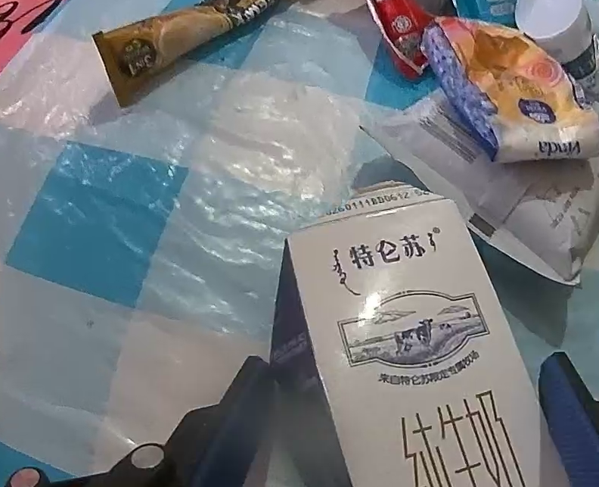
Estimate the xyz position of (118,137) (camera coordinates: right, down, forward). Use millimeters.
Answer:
(-74, -41, 174)

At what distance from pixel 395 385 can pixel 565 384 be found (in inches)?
1.58

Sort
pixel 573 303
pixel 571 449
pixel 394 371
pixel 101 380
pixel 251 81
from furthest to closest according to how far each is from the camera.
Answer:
pixel 251 81 > pixel 573 303 > pixel 101 380 > pixel 394 371 > pixel 571 449

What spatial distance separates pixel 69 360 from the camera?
0.13 m

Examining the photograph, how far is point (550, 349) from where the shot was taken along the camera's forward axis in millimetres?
149

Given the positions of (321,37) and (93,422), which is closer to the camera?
(93,422)

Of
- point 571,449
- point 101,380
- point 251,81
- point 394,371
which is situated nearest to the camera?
point 571,449

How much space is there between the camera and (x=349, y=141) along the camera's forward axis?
0.18 metres

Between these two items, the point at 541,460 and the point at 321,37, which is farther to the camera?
the point at 321,37

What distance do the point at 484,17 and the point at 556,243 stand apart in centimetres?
11.8

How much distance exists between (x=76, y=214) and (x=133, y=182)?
0.03 meters

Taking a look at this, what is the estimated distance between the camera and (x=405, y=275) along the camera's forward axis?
4.72 inches

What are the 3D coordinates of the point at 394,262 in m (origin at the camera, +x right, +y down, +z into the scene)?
(0.025, 0.005, 0.122)

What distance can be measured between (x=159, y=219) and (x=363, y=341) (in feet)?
0.29

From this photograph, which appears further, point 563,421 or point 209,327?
point 209,327

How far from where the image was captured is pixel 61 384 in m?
0.13

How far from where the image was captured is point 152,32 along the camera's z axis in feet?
0.59

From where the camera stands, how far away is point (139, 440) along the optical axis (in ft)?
0.41

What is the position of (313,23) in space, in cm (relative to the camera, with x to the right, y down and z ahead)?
(0.3, -11.2, 22.0)

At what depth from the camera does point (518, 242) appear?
0.503ft

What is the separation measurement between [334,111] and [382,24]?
0.06 meters

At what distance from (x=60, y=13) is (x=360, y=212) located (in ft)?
0.68

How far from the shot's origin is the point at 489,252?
0.17 meters
